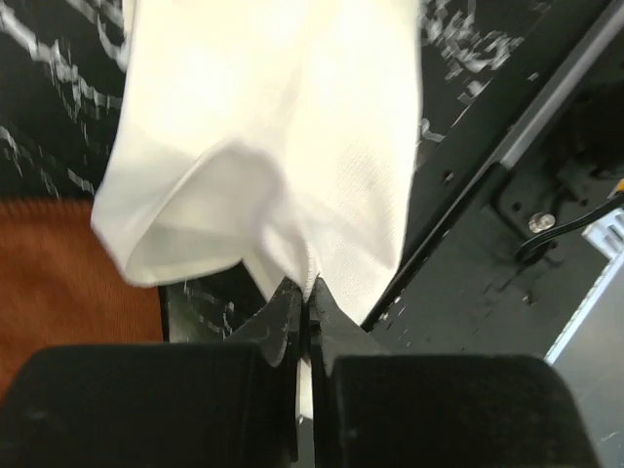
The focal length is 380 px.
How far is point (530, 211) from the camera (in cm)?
26.4
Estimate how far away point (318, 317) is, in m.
0.101
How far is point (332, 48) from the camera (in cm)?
20.6
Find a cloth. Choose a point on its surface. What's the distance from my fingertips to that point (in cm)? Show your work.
Where the fingertips would meet: pixel (308, 287), depth ≈ 14.9 cm
Cloth: pixel (265, 148), depth ≈ 20.6 cm
Forward = object depth − fingertip depth = 20.6 − 14.9 = 5.7 cm
Right of the fingertips ≈ -2.4 cm
Down from the fingertips ≈ -6.7 cm
Total distance = √(forward² + right² + down²) = √(5.7² + (-2.4)² + (-6.7)²) = 9.1 cm
